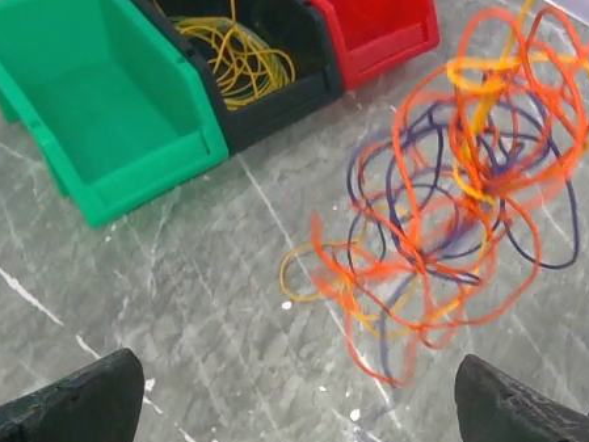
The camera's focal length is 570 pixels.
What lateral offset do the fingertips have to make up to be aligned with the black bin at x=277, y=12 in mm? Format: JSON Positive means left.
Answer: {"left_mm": 35}
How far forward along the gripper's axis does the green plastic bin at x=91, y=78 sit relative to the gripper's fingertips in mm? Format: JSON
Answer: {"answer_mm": 378}
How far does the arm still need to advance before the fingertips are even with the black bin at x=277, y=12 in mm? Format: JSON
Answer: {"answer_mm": 418}
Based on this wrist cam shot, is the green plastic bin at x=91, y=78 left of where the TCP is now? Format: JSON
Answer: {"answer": true}
